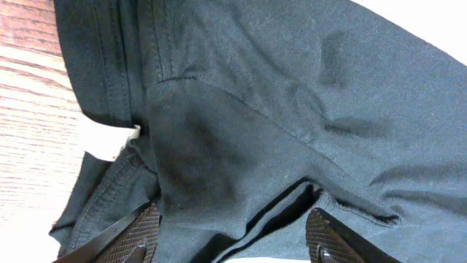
Horizontally, the small white label near <104, 139> falls on this side of the gripper in the photo: left
The position of the small white label near <104, 139>, relative to the dark fabric near <295, 103> in the camera's left/right, up/down and forward/back directions, is 12 centimetres left, 2 centimetres down and 1 centimetre back.
